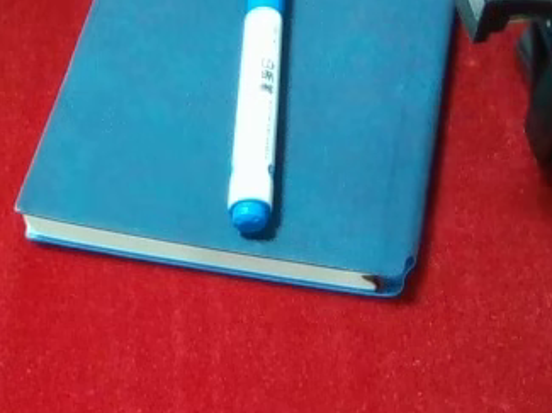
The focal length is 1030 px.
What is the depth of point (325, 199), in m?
0.400
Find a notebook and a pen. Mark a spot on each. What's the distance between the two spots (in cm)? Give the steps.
Notebook: at (131, 165), depth ≈ 41.6 cm
Pen: at (262, 26), depth ≈ 42.9 cm
Gap in the image plane ≈ 8.0 cm
Depth gap = 42.9 - 41.6 = 1.3 cm
Distance = √(gap in the image plane² + depth gap²) = √(8.0² + 1.3²) = 8.1 cm
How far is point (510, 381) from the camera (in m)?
0.372
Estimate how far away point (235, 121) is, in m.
0.414
